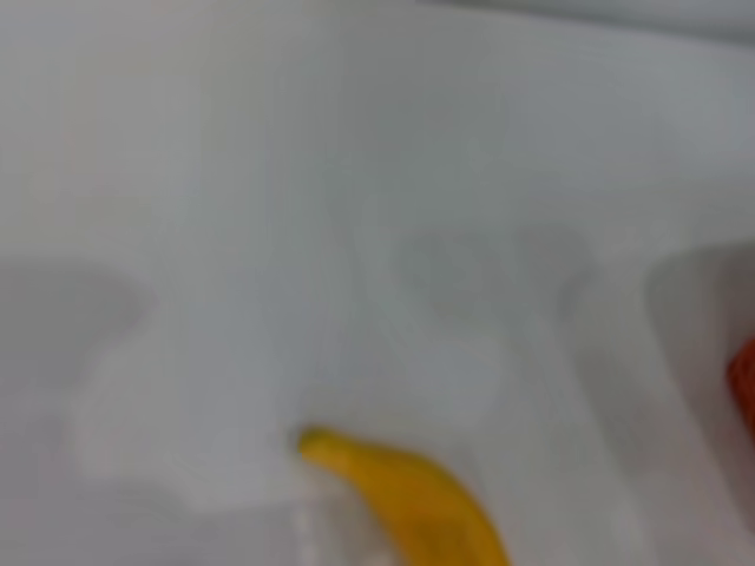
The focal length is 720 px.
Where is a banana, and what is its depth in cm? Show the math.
Position in the image: (439, 527)
Edges: (383, 521), (439, 467)
Size in the image = √((439 − 383)² + (521 − 467)²) = 78 px
Real size ≈ 3.3 cm
Distance = focal length × real size / size in the image = 720 × 3.3 / 78 = 30.5 cm
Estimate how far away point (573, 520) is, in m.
0.320
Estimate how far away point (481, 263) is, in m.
0.356
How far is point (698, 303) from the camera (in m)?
0.404
